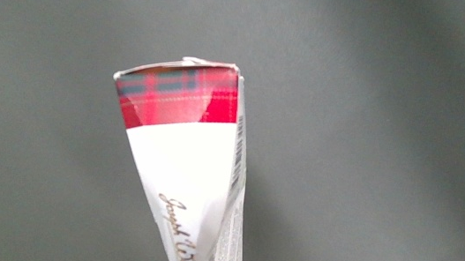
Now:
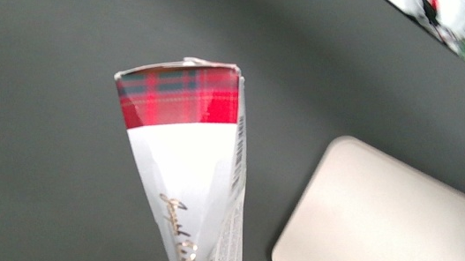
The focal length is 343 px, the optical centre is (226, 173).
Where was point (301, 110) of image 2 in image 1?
[448, 213]
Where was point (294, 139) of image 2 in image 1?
[422, 245]
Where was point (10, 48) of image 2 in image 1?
[115, 0]
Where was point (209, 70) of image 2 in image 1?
moved
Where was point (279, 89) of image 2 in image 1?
[431, 175]
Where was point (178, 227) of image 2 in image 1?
moved
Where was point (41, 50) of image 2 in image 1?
[151, 15]
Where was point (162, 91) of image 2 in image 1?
moved
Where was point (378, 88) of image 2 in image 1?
out of view
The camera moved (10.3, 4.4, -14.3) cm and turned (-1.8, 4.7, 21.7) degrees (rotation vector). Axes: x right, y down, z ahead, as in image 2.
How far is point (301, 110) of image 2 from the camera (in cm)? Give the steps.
In image 1: (448, 213)
Lens distortion: small
Corrected for the turn = (448, 213) rotated by (1.8, -4.7, -21.7) degrees = (408, 125)
Parallax in x = 408 - 301 = 107 px
Pixels from centre = 408 - 226 = 182 px
Depth = (focal length * move right - pixels from centre * move ahead) / parallax = (343 * 10.3 - 182 * (-14.3)) / 107 = (3532.9 - (-2602.6)) / 107 = 6135.5 / 107 = 57.3 cm
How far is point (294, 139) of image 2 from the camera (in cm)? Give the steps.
In image 1: (422, 245)
Lens distortion: small
Corrected for the turn = (422, 245) rotated by (1.8, -4.7, -21.7) degrees = (396, 163)
Parallax in x = 396 - 294 = 102 px
Pixels from centre = 396 - 226 = 170 px
Depth = (focal length * move right - pixels from centre * move ahead) / parallax = (343 * 10.3 - 170 * (-14.3)) / 102 = (3532.9 - (-2431)) / 102 = 5963.9 / 102 = 58.5 cm
